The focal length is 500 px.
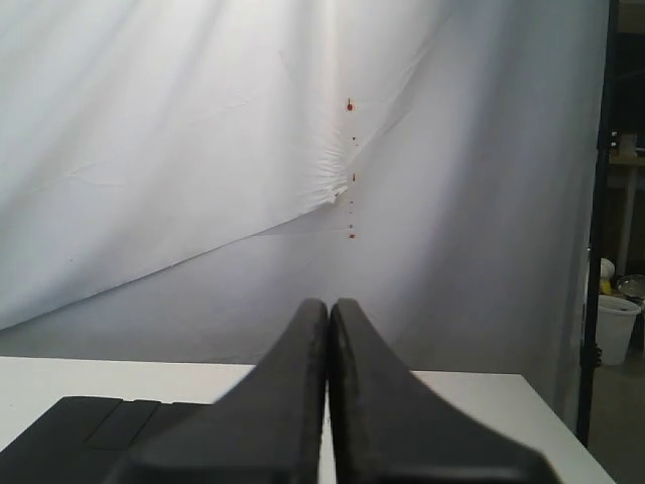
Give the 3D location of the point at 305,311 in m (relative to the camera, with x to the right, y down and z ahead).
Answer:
(-0.004, 0.020, 0.109)

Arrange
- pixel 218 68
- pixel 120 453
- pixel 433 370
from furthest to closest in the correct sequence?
pixel 433 370, pixel 218 68, pixel 120 453

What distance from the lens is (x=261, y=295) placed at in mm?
964

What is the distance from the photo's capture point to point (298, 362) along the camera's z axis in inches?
3.33

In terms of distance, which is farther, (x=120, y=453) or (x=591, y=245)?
(x=591, y=245)

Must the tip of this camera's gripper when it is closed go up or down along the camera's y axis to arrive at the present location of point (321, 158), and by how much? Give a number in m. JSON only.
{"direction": "up", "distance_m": 0.146}

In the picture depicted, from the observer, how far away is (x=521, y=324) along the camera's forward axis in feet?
3.261

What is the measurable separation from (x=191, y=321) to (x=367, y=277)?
1.158 feet

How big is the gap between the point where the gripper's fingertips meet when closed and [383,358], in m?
0.035

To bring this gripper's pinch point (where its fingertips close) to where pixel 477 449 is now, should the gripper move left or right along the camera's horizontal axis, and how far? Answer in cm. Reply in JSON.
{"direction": "right", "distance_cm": 1.6}

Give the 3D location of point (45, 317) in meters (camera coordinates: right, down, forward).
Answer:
(-0.531, 0.184, 0.964)

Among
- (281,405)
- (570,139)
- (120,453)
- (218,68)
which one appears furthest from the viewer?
(570,139)

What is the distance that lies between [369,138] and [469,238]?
0.272 metres

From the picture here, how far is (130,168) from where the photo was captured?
2.930 feet

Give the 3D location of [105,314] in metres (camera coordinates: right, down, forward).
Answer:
(-0.419, 0.179, 0.968)

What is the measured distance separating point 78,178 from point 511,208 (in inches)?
31.43

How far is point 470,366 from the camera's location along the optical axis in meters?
1.012

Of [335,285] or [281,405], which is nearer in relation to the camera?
[281,405]

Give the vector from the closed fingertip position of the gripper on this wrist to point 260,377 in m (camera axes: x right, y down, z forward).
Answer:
(-0.011, -0.009, -0.041)

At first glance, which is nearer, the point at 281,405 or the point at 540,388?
the point at 281,405

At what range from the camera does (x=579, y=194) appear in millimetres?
945

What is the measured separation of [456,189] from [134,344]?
69.3 centimetres

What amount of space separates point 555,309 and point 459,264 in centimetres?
21.7

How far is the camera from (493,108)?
2.993 feet

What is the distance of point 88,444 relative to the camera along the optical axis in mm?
429

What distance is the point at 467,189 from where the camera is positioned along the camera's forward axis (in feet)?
3.079

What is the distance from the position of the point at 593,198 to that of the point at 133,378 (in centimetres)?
84.9
